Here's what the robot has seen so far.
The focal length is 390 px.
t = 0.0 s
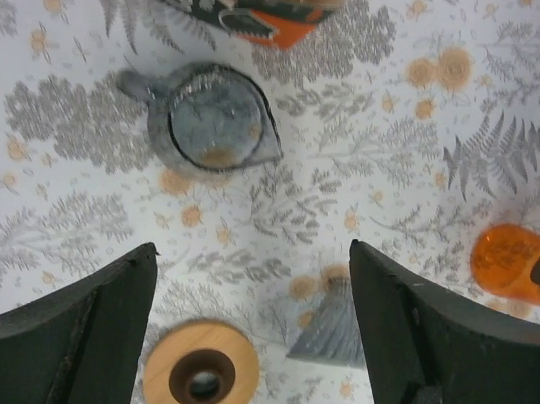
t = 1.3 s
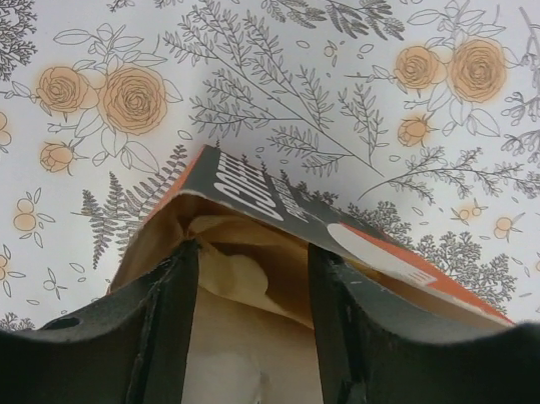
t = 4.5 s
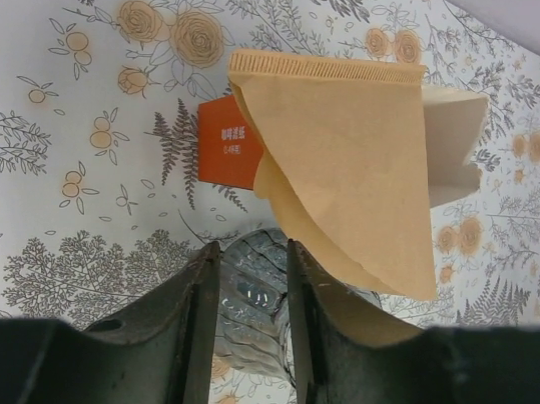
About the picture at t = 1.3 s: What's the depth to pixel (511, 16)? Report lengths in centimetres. 25.0 cm
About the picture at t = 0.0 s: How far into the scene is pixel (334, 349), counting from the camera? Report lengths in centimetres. 44.5 cm
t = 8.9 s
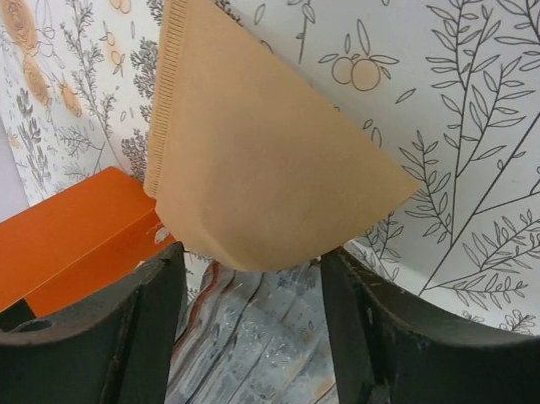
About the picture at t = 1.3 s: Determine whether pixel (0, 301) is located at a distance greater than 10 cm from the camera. Yes
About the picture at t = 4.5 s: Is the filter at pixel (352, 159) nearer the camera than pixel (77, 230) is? Yes
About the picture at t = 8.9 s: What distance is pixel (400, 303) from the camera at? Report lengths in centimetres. 8.8 cm
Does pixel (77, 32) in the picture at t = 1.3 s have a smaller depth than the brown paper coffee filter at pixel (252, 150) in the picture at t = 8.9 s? No
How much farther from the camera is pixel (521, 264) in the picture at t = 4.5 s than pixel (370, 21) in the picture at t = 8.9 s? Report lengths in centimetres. 39.9 cm
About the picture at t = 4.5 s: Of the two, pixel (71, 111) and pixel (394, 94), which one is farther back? Pixel (71, 111)
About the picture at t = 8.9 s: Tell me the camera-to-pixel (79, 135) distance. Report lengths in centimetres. 25.4 cm
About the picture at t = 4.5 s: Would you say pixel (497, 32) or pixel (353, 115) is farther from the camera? Pixel (497, 32)
